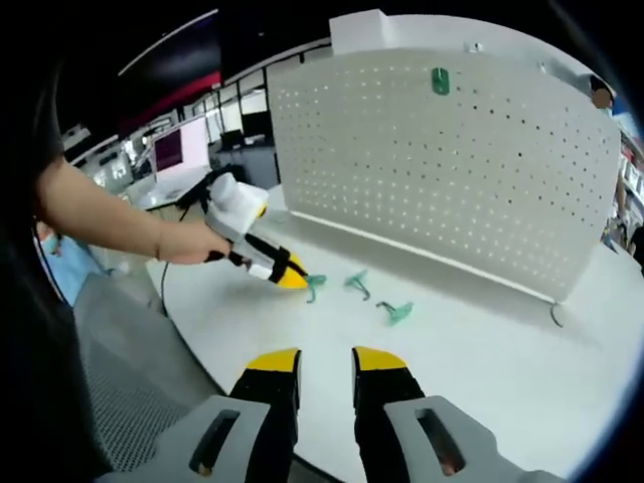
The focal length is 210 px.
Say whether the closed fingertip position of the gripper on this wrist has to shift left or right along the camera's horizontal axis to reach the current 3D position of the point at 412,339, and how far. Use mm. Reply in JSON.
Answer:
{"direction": "right", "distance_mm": 103}

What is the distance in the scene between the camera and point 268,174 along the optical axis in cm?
226.4

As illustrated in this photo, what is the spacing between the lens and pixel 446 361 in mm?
212

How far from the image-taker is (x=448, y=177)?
11.19 inches

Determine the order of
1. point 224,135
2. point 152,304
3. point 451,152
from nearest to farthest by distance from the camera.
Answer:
point 451,152, point 152,304, point 224,135

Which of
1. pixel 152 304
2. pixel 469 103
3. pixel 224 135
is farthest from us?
pixel 224 135

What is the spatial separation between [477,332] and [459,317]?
3.9 centimetres

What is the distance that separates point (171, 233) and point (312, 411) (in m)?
0.281

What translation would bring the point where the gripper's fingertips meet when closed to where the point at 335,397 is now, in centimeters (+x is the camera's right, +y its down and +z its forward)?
(0.0, 11.2, 7.0)

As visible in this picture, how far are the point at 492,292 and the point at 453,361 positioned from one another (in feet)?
0.542

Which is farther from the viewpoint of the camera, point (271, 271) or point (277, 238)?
point (277, 238)

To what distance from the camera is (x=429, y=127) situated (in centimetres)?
25.9

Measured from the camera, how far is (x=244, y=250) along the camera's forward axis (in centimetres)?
27.6

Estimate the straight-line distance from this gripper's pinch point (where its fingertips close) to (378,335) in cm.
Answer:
15.8

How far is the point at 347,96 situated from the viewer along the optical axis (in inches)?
11.92

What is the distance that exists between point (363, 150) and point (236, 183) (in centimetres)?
23.0

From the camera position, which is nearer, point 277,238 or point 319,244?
point 319,244

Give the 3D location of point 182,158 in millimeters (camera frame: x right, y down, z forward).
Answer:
(-593, -376, 678)

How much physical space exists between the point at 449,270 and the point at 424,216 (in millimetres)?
109

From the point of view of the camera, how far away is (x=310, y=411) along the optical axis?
185mm

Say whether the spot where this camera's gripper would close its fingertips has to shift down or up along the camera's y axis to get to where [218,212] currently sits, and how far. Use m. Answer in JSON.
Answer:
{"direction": "up", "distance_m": 0.102}

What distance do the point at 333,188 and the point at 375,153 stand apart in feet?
0.423

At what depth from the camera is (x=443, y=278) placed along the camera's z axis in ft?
1.089

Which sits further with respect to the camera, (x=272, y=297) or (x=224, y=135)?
(x=224, y=135)

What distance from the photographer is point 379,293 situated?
322 mm

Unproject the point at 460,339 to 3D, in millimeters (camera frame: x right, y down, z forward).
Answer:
(186, 125, 233)

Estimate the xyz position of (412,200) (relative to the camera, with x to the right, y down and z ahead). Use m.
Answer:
(0.151, -0.085, 0.347)
